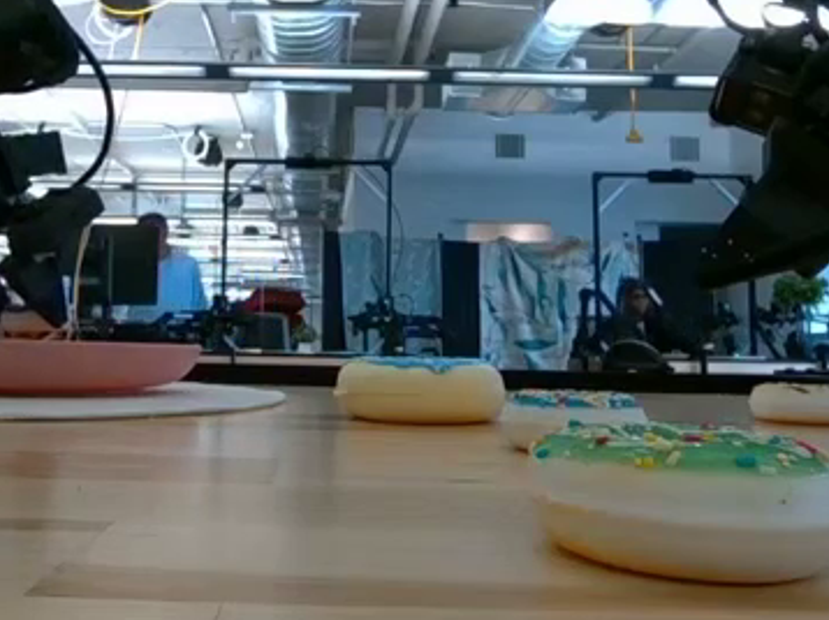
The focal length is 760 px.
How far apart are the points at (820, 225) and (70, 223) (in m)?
0.403
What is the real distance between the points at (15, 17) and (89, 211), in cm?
12.5
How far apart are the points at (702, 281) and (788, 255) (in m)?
0.047
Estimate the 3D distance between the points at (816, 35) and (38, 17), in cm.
43.6
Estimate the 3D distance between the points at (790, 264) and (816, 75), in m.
0.115
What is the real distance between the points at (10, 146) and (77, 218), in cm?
8.8
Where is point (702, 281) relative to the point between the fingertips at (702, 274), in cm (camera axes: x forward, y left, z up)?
1.0, -0.5, -0.4
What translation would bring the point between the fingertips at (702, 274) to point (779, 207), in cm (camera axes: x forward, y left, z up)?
-2.4, -2.6, 3.4
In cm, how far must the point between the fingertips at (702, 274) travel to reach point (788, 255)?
5.2
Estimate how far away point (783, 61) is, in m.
0.394
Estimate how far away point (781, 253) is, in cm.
41.1
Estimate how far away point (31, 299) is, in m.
0.507
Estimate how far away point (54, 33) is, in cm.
47.3
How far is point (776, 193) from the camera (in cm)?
38.1
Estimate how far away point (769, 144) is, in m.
0.385
